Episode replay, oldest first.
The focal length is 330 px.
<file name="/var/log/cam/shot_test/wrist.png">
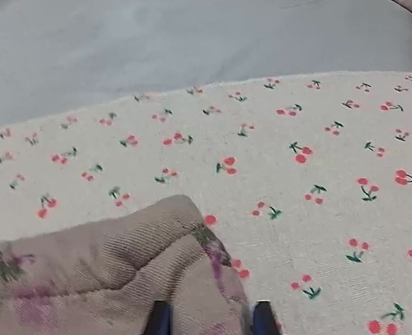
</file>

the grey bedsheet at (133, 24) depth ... 35.8 cm.
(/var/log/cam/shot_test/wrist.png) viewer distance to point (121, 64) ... 28.6 cm.
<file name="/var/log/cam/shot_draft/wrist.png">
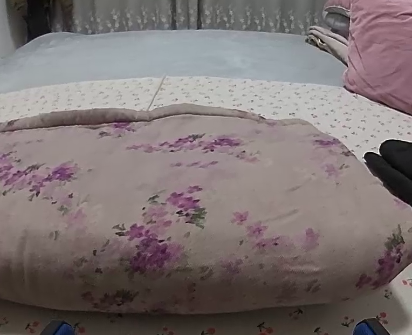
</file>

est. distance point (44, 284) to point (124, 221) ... 7.2 cm.
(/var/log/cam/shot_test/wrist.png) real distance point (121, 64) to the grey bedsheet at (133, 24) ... 10.4 cm.
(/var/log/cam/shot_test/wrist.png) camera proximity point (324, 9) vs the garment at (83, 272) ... The garment at (83, 272).
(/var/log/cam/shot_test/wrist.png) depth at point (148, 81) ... 25.6 cm.
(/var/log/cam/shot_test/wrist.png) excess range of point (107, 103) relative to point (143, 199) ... 7.1 cm.
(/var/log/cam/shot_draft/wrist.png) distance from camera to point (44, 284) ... 19.8 cm.
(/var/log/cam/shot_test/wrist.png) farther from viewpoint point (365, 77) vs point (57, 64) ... Point (57, 64).
